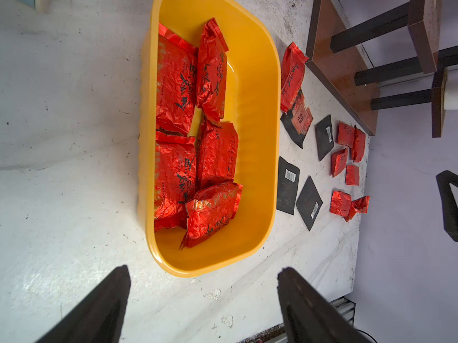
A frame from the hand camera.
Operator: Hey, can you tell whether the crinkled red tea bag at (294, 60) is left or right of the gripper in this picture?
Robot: right
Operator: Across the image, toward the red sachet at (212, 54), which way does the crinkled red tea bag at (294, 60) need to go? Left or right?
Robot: left
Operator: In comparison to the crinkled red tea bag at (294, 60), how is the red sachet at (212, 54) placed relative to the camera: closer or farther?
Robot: closer
